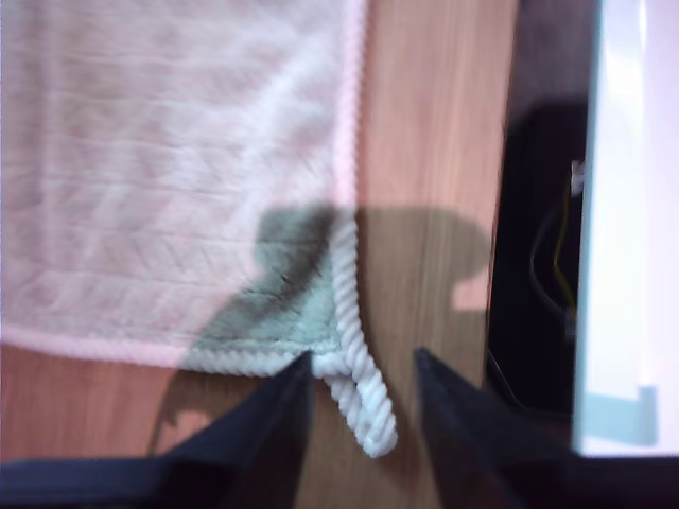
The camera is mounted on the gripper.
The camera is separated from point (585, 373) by 0.179 meters.
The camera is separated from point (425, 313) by 0.192 meters.
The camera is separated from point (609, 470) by 0.055 meters.
